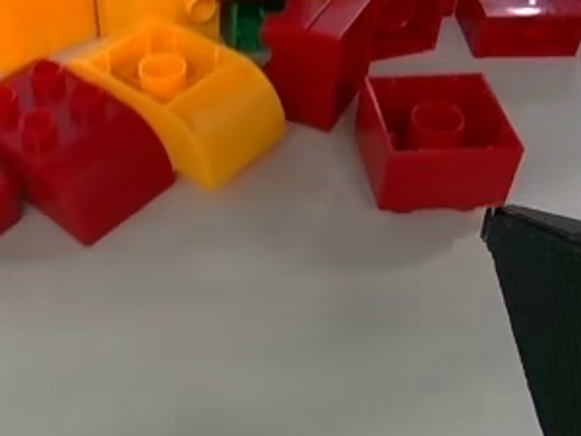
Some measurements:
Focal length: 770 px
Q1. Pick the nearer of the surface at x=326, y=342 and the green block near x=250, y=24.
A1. the surface at x=326, y=342

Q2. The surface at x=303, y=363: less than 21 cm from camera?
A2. yes

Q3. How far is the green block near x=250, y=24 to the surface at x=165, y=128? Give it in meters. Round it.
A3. 0.05 m

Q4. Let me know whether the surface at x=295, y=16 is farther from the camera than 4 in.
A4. yes

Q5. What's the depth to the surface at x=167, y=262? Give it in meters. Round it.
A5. 0.18 m

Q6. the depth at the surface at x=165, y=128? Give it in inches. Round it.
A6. 7 in

